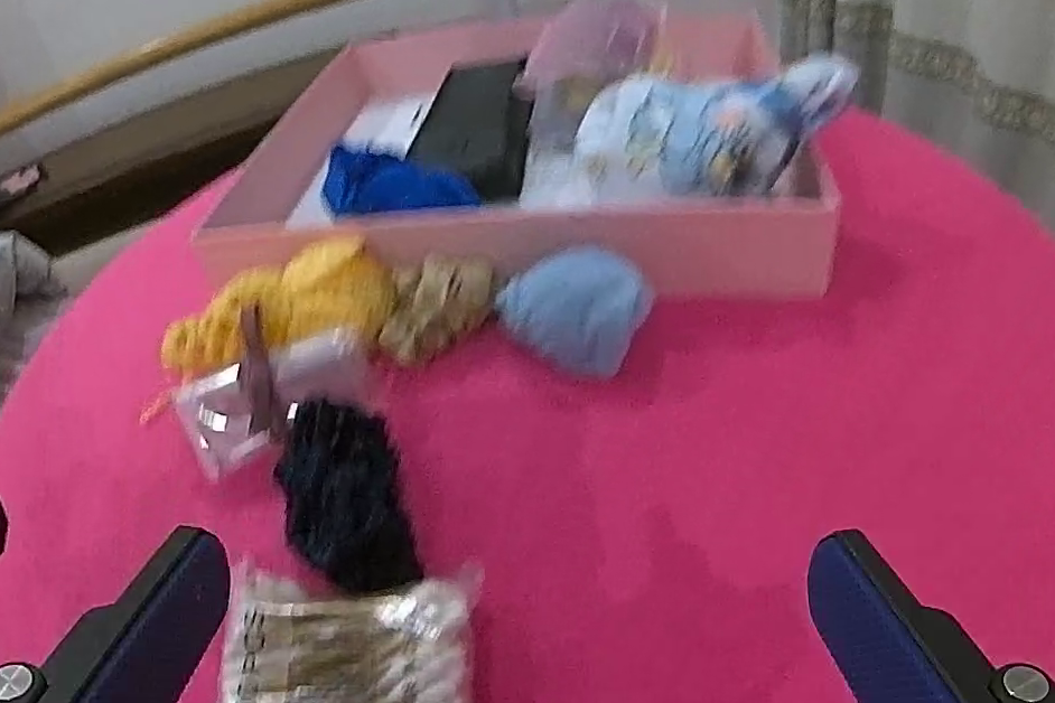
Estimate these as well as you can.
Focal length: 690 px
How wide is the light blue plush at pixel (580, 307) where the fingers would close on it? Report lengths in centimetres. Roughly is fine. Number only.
5

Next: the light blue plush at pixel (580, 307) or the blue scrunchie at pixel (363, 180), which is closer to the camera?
light blue plush

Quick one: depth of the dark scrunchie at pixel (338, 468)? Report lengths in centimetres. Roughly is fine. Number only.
21

